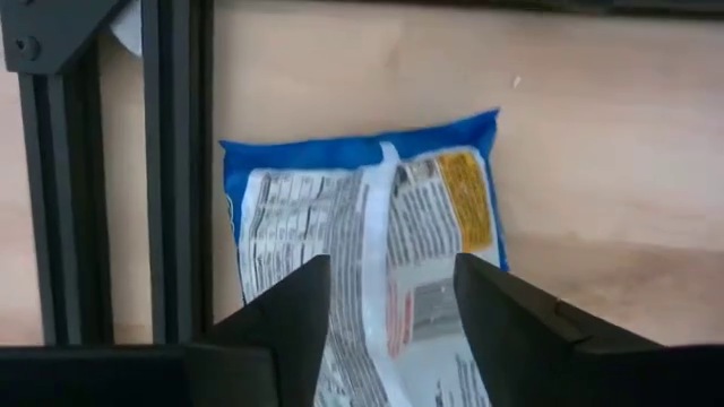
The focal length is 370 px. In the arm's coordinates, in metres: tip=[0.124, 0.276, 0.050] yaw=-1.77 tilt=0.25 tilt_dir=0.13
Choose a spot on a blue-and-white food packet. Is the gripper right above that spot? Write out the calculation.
Blue-and-white food packet: at (373, 237)
Going straight down, the gripper lands at: (398, 256)
Error right in the picture: about -0.008 m
Error up in the picture: about 0.006 m
Picture right, in the arm's axes = (cos(yaw), sin(yaw)) = (cos(-1.77), sin(-1.77)) = (-0.198, -0.980)
Picture up, in the arm's axes = (-sin(yaw), cos(yaw)) = (0.980, -0.198)
Move = error right * picture right + error up * picture up = -0.008 * (-0.198, -0.980) + 0.006 * (0.980, -0.198) = (0.007, 0.007) m
Goal = tip + move = (0.124, 0.276) + (0.007, 0.007) = (0.131, 0.283) m
Distance to move = sqrt(0.007^2 + 0.007^2) = 0.010 m
Lined up (within 0.02 m)? 0.010 < 0.02, so yes
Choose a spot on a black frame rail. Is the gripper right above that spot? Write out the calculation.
Black frame rail: at (175, 170)
Going straight down, the gripper lands at: (398, 256)
Error right in the picture: about -0.094 m
Error up in the picture: about 0.030 m
Picture right, in the arm's axes = (cos(yaw), sin(yaw)) = (cos(-1.77), sin(-1.77)) = (-0.198, -0.980)
Picture up, in the arm's axes = (-sin(yaw), cos(yaw)) = (0.980, -0.198)
Move = error right * picture right + error up * picture up = -0.094 * (-0.198, -0.980) + 0.030 * (0.980, -0.198) = (0.048, 0.086) m
Goal = tip + move = (0.124, 0.276) + (0.048, 0.086) = (0.172, 0.362) m
Distance to move = sqrt(0.048^2 + 0.086^2) = 0.098 m
Lined up (within 0.02 m)? 0.098 >= 0.02, so no
